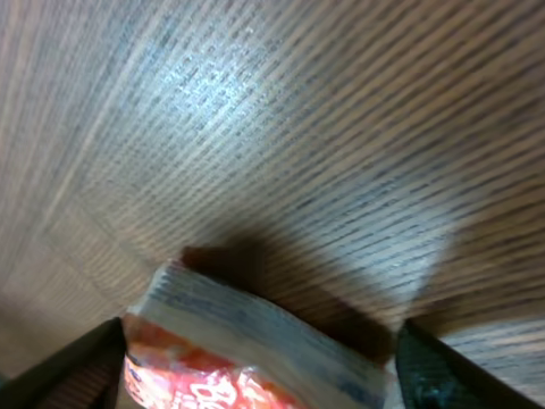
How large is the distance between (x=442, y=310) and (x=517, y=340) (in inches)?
0.68

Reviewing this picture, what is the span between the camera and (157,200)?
10.6 centimetres

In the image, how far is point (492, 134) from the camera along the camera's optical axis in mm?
65

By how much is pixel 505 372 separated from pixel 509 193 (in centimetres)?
5.2

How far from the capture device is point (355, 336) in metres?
0.11

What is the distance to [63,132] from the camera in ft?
0.35

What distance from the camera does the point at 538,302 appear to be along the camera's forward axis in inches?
3.12

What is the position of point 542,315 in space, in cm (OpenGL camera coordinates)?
(5.8, -2.4, -8.1)

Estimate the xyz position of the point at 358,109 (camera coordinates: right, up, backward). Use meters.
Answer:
(0.016, 0.018, -0.071)

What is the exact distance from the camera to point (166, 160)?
9.6cm

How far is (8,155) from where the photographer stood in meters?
0.12

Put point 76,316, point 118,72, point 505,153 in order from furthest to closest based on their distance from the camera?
point 76,316
point 118,72
point 505,153

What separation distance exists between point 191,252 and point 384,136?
0.07 m

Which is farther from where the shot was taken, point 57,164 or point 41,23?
point 57,164

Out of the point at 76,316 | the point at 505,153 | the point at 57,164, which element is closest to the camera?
the point at 505,153

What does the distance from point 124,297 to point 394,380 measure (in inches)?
4.05

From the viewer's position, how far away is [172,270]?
103 millimetres

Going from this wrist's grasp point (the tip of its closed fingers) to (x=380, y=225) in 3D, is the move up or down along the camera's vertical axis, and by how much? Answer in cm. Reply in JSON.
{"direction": "up", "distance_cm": 3.0}

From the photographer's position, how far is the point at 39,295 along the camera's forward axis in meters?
0.18

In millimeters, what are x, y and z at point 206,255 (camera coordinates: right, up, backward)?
(-20, -15, -112)

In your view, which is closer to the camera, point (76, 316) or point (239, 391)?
point (239, 391)

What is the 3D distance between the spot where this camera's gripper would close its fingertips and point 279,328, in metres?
0.006

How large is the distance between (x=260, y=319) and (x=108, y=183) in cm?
6.1

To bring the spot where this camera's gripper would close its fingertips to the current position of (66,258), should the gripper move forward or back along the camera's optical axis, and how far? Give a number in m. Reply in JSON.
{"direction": "forward", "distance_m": 0.051}

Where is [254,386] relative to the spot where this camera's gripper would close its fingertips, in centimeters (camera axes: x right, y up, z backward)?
(-0.1, -0.8, 0.9)
